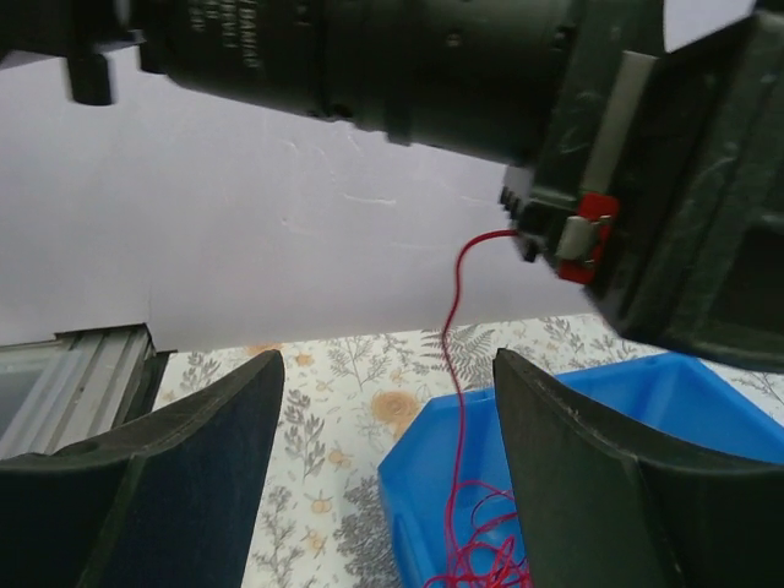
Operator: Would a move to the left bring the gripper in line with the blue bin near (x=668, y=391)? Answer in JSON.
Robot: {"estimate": false}
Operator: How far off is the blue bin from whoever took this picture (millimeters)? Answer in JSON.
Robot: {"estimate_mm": 357}
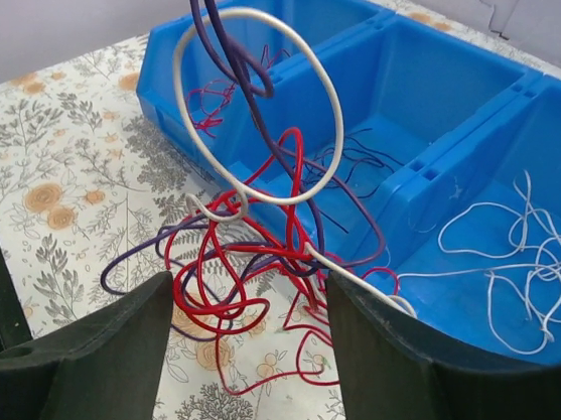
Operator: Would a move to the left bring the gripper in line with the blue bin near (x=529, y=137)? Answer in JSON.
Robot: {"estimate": false}
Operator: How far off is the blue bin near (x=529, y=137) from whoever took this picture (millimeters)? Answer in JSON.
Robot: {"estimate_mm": 350}
